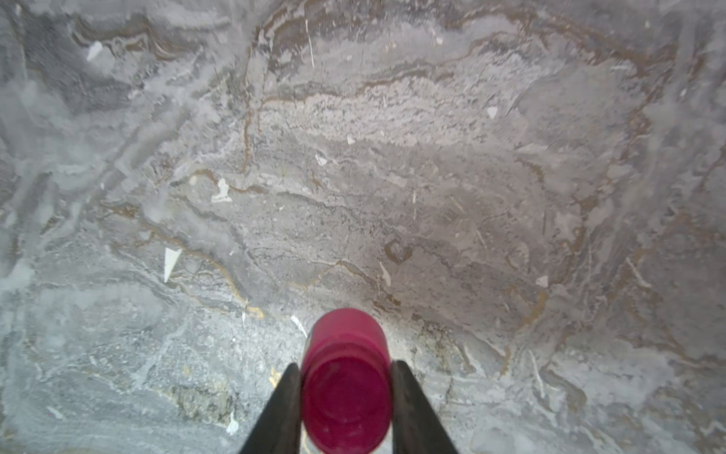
1. distance camera the point at <481, 115>
(in centimeters)
15.5
2. Camera distance of the jar at <345, 402>, in centimeters?
8.5
3. How far back from the lens is the point at <424, 77>, in centimeters?
15.6
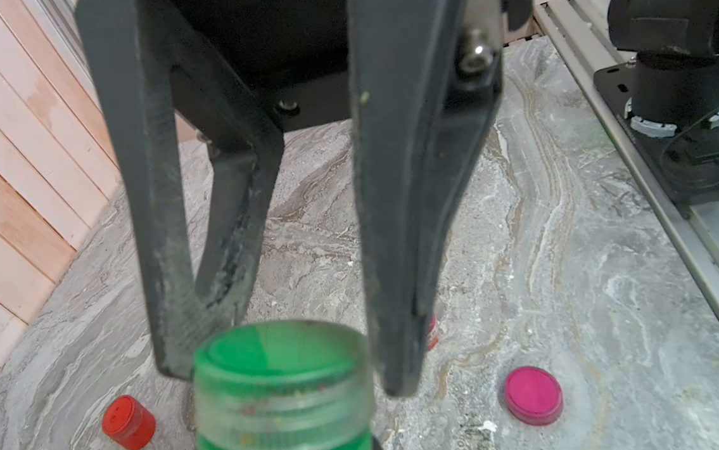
4. distance camera the point at <215, 232>
(in centimeters)
11.1
5. Camera distance of the point at <228, 174>, in centimeters?
12.0
6. How far back from the lens is the point at <617, 433>, in centimeters?
28.5
